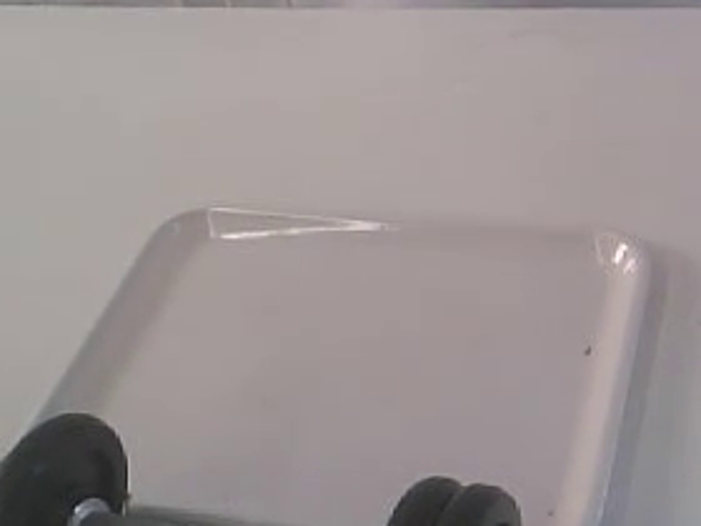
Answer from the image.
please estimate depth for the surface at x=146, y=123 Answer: 29.2in
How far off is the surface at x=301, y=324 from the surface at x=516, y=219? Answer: 4.7in
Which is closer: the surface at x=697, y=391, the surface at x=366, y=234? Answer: the surface at x=697, y=391
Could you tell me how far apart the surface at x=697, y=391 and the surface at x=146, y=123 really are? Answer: 14.9in
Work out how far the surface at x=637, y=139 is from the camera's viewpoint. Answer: 25.3in
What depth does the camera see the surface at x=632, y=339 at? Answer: 21.1in
